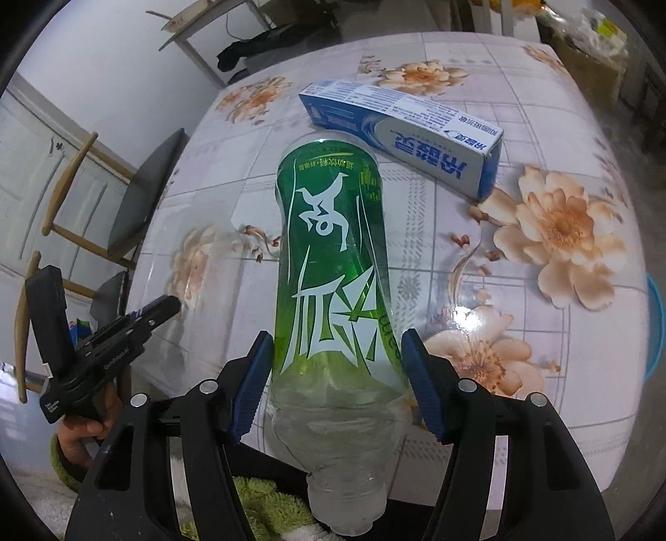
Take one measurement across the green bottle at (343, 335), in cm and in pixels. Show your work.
Real span ≈ 5.4 cm
Edge pixels: (275, 333), (396, 338)
Span in pixels = √((396 - 275)² + (338 - 333)²) = 121 px
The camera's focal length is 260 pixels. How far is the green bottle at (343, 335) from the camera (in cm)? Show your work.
Depth = focal length · real span / span in pixels = 260 · 5.4 / 121 = 11.6 cm
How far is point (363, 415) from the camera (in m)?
0.087
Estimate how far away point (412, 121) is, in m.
0.150
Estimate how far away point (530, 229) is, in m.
0.141
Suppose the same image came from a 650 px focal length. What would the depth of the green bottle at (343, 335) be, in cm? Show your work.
Depth = focal length · real span / span in pixels = 650 · 5.4 / 121 = 29.0 cm
